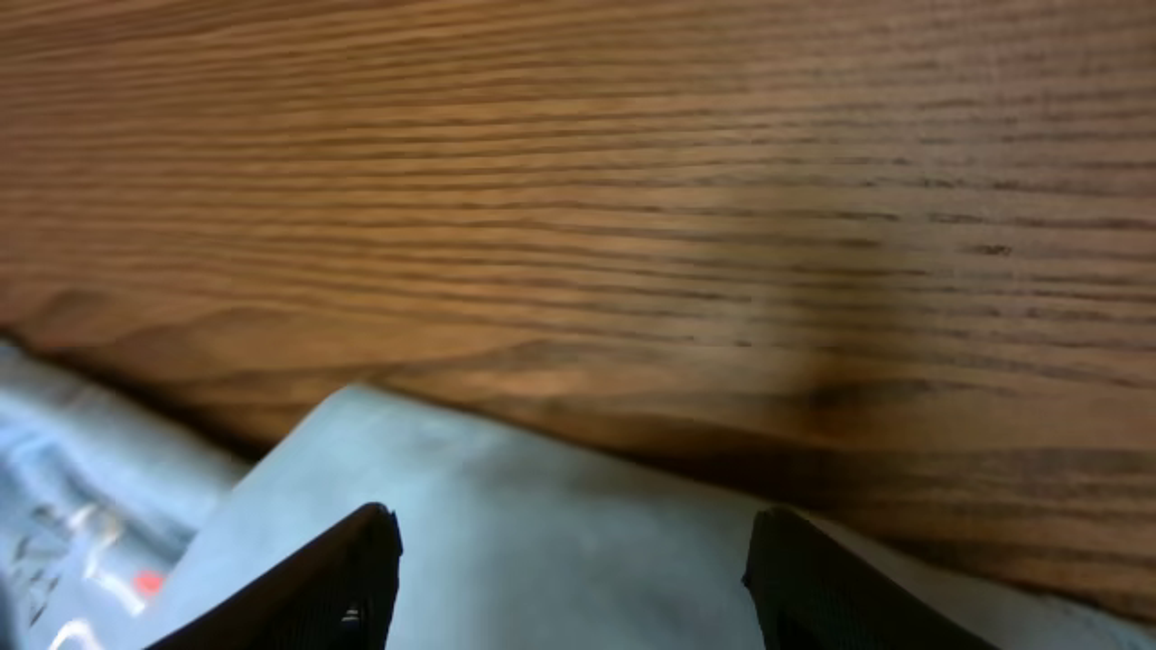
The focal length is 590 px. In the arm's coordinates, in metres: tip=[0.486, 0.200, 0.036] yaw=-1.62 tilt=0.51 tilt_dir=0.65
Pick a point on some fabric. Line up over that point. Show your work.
Fabric: at (575, 549)
Going straight down, the gripper lands at: (630, 472)
Error right in the picture ≈ -0.010 m
Error up in the picture ≈ -0.016 m
Picture right, in the arm's axes = (cos(yaw), sin(yaw)) = (cos(-1.62), sin(-1.62)) = (-0.049, -0.999)
Picture up, in the arm's axes = (-sin(yaw), cos(yaw)) = (0.999, -0.049)
Move = error right · picture right + error up · picture up = -0.010 · (-0.049, -0.999) + (-0.016) · (0.999, -0.049) = (-0.015, 0.011) m
Goal = tip + move = (0.486, 0.200) + (-0.015, 0.011) = (0.471, 0.211) m
Length of the move = √((-0.015)² + 0.011²) = 0.019 m
Lined up before moving (within 0.02 m)? 0.019 < 0.02, so yes
